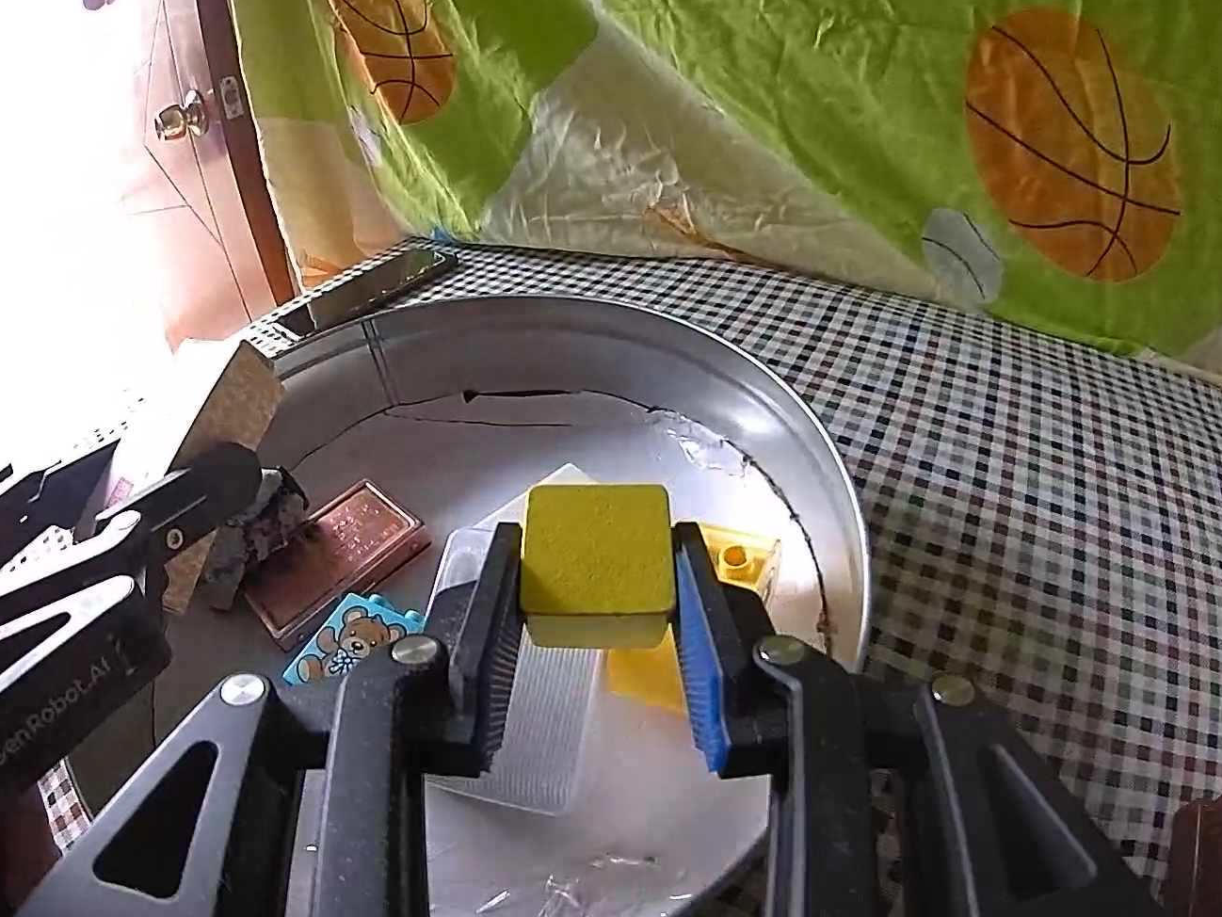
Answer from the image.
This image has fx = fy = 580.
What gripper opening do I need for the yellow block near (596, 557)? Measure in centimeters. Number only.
3
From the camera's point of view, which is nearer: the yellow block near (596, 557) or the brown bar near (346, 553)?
yellow block
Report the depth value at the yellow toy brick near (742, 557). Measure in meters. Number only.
0.15
